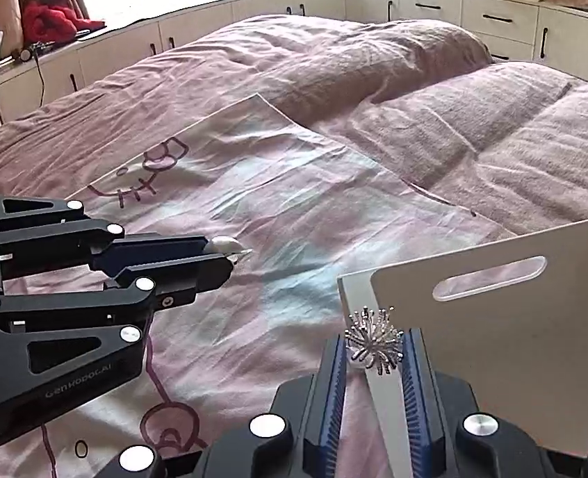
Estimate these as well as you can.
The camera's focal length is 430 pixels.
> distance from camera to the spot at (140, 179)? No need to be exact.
46 centimetres.
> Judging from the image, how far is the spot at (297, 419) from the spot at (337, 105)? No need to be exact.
54 centimetres.
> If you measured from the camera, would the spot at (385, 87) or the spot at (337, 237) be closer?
The spot at (337, 237).
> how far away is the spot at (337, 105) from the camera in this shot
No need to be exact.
58 centimetres.
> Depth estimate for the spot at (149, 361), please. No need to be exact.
30 centimetres.
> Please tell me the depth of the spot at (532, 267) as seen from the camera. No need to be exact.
32 centimetres.
